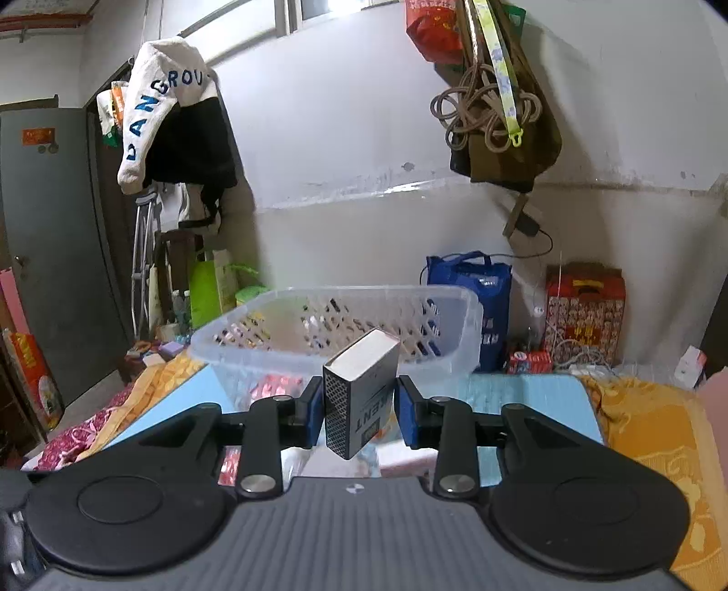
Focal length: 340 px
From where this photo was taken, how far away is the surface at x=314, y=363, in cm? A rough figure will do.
About 25 cm.
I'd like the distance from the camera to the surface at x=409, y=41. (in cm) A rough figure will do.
Depth: 80 cm.
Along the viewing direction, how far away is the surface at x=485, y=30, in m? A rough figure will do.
Close to 0.50 m.
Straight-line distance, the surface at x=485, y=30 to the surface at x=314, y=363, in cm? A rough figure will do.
About 74 cm.
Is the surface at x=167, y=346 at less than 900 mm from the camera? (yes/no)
no
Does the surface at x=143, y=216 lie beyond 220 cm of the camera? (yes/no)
no
